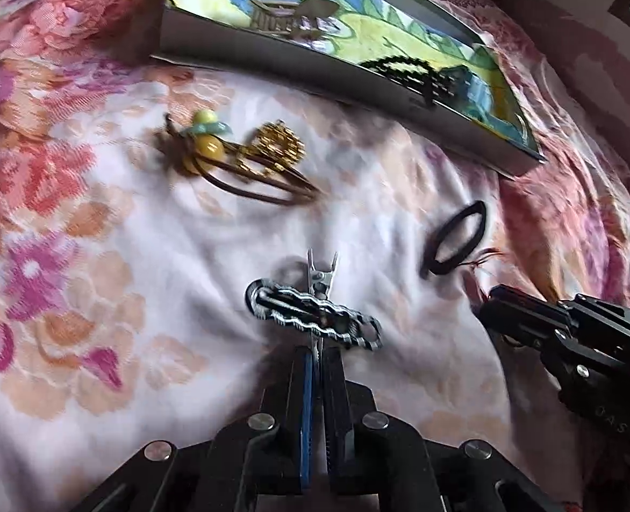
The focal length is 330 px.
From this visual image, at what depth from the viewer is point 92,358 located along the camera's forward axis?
8.3cm

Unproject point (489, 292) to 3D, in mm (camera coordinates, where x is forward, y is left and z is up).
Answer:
(172, -101, -20)

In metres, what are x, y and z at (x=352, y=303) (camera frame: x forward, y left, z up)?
(0.140, -0.016, -0.020)

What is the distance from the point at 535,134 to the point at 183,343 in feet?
1.446

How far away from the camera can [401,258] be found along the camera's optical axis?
16.4cm

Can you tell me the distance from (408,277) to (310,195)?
2.48 inches

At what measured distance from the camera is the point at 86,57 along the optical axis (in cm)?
15.0

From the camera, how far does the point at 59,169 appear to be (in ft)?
0.315

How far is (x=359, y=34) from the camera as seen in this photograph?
0.846 ft

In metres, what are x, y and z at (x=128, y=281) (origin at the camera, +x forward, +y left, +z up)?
(0.097, 0.062, -0.008)

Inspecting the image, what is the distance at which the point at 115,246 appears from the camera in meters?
0.099

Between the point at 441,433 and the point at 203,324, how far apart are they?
9.2 centimetres

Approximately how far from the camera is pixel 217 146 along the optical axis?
0.445 feet

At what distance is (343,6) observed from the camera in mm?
272

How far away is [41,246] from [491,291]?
215 millimetres

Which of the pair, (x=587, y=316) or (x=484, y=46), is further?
(x=484, y=46)

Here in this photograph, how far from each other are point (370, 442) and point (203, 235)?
95mm

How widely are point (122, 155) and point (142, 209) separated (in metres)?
0.029

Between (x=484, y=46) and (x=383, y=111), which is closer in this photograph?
(x=383, y=111)

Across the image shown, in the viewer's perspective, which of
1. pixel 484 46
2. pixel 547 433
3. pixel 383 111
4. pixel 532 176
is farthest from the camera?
pixel 484 46

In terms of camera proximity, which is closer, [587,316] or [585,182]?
[587,316]

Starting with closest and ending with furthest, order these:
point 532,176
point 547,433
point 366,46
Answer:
point 547,433
point 366,46
point 532,176

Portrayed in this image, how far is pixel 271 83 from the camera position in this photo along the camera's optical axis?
18.3 centimetres
